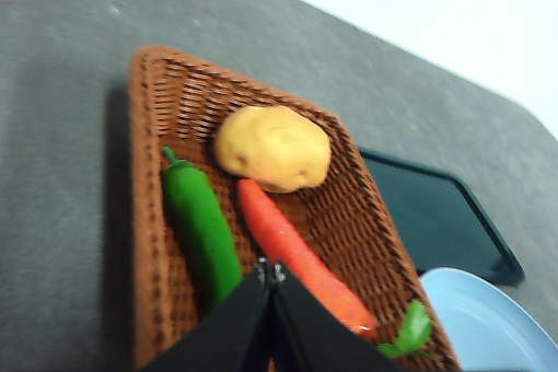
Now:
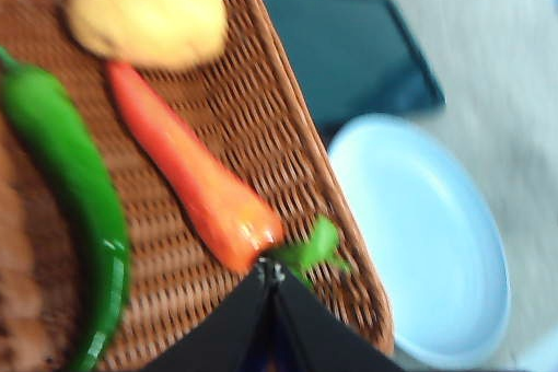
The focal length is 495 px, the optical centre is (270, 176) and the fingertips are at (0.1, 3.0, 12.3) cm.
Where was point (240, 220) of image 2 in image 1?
[338, 309]
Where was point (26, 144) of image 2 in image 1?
[175, 222]
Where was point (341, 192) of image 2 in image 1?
[428, 300]
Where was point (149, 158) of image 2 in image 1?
[261, 253]
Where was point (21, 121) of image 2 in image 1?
[177, 198]
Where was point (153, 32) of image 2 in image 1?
[278, 155]
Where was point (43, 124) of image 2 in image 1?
[192, 199]
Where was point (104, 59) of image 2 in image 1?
[236, 176]
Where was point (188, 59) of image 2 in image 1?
[299, 185]
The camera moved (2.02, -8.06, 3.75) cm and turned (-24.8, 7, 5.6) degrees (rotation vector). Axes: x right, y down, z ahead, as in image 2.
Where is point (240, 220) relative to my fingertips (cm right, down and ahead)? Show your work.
Match in image 1: (338, 309)
Lens distortion: small
Without the rotation = (338, 309) rotated by (24.8, -7, -5.6) degrees = (277, 87)
Disparity in y = 87 - 220 = -133 px
Pixels from centre = 87 - 176 = -89 px
Depth = (focal length * move down - pixels from centre * move ahead) / disparity = (495 * (-8.06) - (-89) * 3.75) / (-133) = (-3989.7 - (-333.75)) / (-133) = -3655.95 / (-133) = 27.5 cm
Right of the camera = (x - centre x) * depth / focal length = (240 - 270) * 27.5 / 495 = -1.7 cm
Down from the camera = (y - centre y) * depth / focal length = (220 - 176) * 27.5 / 495 = 2.4 cm
From the fingertips = (right, down, depth) - fingertips = (-1.7, 2.4, 27.5) - (0.1, 3.0, 12.3) = (-1.8, -0.6, 15.2) cm
Between the fingers? no
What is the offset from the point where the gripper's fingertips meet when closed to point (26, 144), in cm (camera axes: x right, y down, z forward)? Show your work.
Match in image 1: (175, 222)
Lens distortion: small
Without the rotation = (175, 222) rotated by (24.8, -7, -5.6) degrees = (97, 12)
Disparity in y = 12 - 144 = -132 px
Pixels from centre = 12 - 176 = -164 px
Depth = (focal length * move down - pixels from centre * move ahead) / disparity = (495 * (-8.06) - (-164) * 3.75) / (-132) = (-3989.7 - (-615)) / (-132) = -3374.7 / (-132) = 25.6 cm
Right of the camera = (x - centre x) * depth / focal length = (26 - 270) * 25.6 / 495 = -12.6 cm
Down from the camera = (y - centre y) * depth / focal length = (144 - 176) * 25.6 / 495 = -1.7 cm
From the fingertips = (right, down, depth) - fingertips = (-12.6, -1.7, 25.6) - (0.1, 3.0, 12.3) = (-12.7, -4.7, 13.3) cm
Between the fingers? no
